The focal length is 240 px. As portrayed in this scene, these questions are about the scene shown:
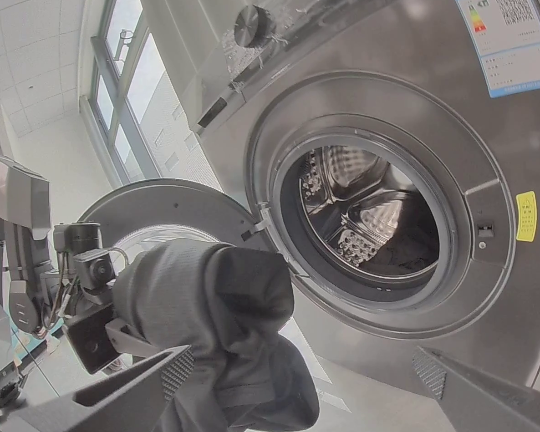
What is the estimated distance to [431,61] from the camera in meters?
0.163

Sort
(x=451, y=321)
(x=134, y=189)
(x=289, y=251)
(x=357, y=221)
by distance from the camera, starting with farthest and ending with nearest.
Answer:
(x=357, y=221)
(x=289, y=251)
(x=134, y=189)
(x=451, y=321)

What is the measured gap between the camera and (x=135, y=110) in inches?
90.80

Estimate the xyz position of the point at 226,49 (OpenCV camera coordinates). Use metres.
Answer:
(-0.076, -0.264, 0.335)

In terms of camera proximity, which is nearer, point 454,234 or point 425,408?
point 454,234

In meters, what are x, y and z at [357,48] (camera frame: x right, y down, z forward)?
(0.085, -0.176, 0.205)

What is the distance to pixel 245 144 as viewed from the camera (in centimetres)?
41.8

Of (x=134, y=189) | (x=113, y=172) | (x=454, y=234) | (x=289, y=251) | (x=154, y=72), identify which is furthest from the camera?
(x=113, y=172)

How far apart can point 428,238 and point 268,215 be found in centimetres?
35.2

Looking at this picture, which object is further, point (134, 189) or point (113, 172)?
point (113, 172)

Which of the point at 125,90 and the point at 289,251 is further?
the point at 125,90

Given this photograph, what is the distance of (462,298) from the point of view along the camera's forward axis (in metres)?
0.246

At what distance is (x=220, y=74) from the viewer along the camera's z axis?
1.196 feet

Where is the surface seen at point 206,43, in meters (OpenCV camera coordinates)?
(-0.282, -0.712, 0.860)

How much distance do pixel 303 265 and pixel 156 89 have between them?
2.137 metres

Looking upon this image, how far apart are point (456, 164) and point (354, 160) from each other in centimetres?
42.6

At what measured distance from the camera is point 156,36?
99.9cm

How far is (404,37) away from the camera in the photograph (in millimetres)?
168

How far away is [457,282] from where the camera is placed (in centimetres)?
24.3

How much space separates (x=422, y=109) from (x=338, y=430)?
0.671 meters

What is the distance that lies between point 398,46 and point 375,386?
0.703 metres

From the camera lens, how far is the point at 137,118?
2.370 meters

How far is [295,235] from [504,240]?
357mm
